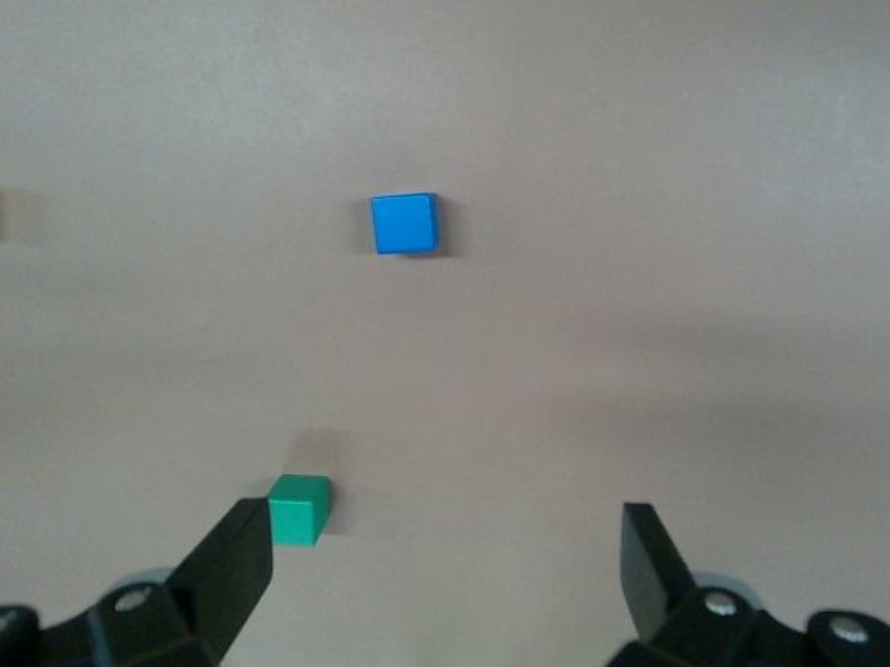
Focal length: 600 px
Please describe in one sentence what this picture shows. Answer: The picture shows two small coloured blocks, one blue and one green, on a plain pale surface, with the black fingers of a gripper visible at the lower edge.
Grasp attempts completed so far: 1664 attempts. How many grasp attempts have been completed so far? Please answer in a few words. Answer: 1664 attempts
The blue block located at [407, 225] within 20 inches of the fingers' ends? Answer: Yep.
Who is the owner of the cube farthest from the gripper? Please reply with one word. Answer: Unknown
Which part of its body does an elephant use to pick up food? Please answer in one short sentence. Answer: An elephant uses its trunk to pick up food.
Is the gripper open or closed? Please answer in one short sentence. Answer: The gripper is open.
